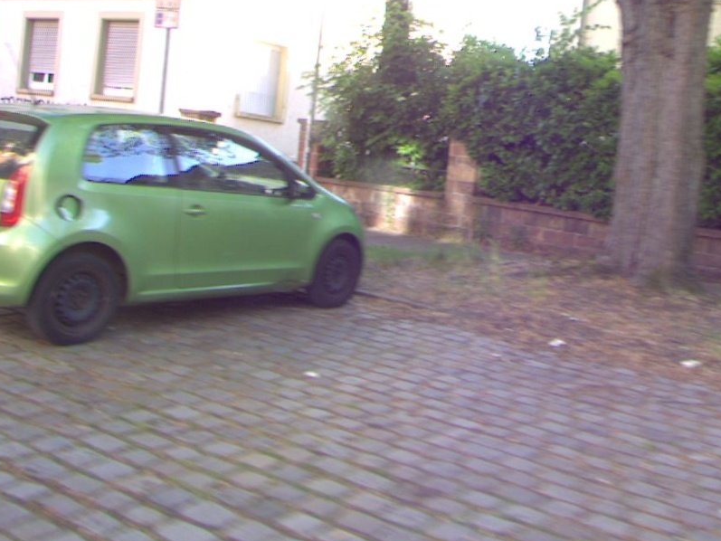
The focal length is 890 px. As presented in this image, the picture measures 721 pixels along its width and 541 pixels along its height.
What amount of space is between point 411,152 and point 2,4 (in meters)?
12.3

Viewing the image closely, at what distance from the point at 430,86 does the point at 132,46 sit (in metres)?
7.56

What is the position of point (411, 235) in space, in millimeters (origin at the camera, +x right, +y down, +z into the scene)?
(825, -534, 14151)

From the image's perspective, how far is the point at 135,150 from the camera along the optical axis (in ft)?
20.9

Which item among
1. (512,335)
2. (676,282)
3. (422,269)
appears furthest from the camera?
(422,269)

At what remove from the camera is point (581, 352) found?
6.81 meters

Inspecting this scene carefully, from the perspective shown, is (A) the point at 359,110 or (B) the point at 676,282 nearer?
(B) the point at 676,282

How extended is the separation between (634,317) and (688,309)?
1.91 feet

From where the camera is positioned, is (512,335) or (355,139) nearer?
(512,335)

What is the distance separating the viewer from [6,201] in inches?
229

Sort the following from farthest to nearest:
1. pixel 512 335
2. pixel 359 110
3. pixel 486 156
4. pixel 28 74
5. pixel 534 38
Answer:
1. pixel 28 74
2. pixel 359 110
3. pixel 486 156
4. pixel 534 38
5. pixel 512 335

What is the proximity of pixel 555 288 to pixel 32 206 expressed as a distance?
4597 millimetres

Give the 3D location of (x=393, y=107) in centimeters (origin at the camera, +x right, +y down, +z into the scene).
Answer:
(56, -255, 1444)

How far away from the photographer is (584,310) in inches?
302

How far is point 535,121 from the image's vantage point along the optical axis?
12.9 meters

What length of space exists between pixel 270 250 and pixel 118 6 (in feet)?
44.7

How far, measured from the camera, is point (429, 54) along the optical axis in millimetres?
14663

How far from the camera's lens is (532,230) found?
13.0 metres

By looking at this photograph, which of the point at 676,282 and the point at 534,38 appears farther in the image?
the point at 534,38

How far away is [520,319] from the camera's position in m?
7.50

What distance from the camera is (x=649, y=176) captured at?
822cm

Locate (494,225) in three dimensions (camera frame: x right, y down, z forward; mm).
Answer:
(2043, -648, 13420)

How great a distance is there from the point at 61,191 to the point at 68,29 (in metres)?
15.6
